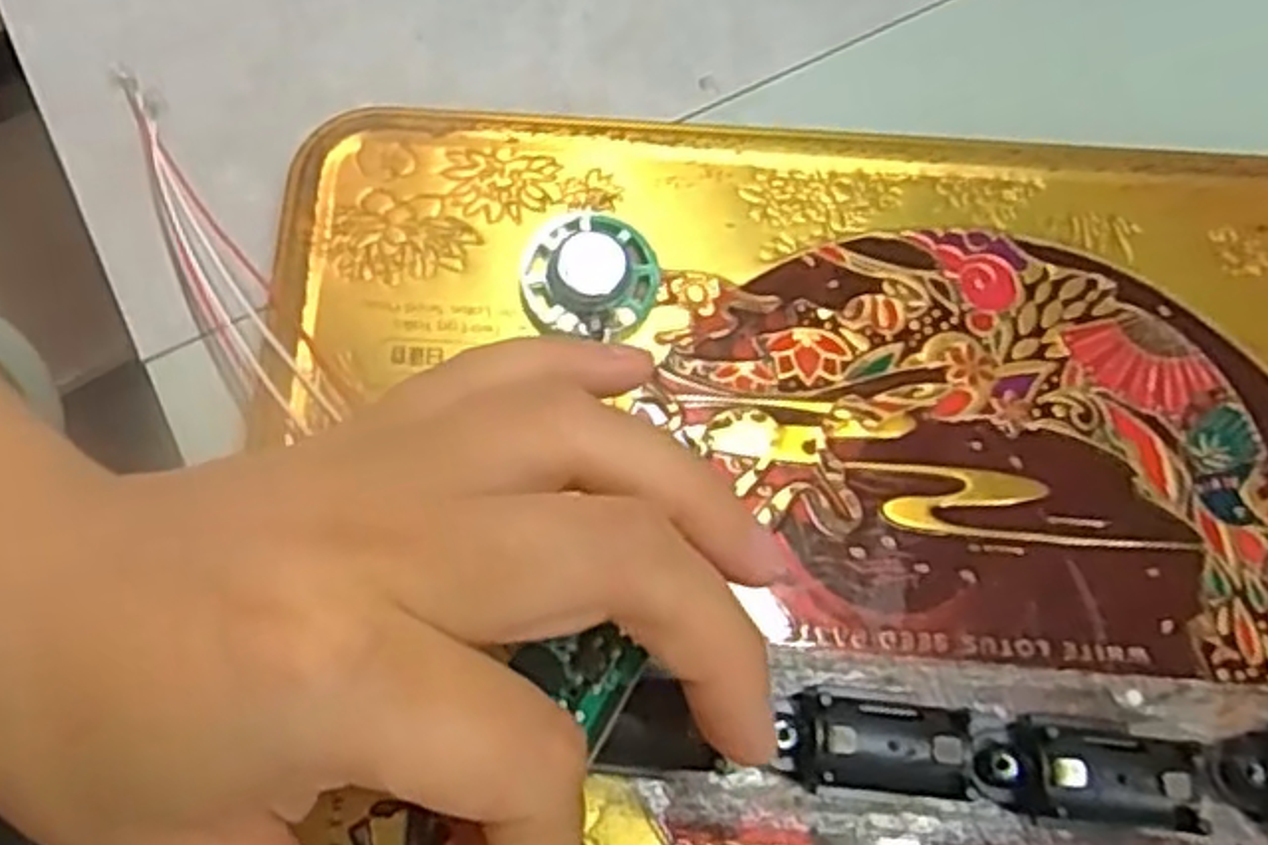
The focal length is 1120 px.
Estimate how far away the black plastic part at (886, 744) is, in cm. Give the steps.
Endpoints: (776, 732), (973, 745)
Real span ≈ 3.4 cm
Span in the image = √((973 - 776)² + (745 - 732)²) = 197 px
Depth = focal length · real span / span in the image = 1120 · 3.4 / 197 = 19.3 cm
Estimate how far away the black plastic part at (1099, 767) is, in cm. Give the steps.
Endpoints: (970, 761), (1201, 783)
Real span ≈ 3.9 cm
Span in the image = √((1201 - 970)² + (783 - 761)²) = 232 px
Depth = focal length · real span / span in the image = 1120 · 3.9 / 232 = 18.8 cm
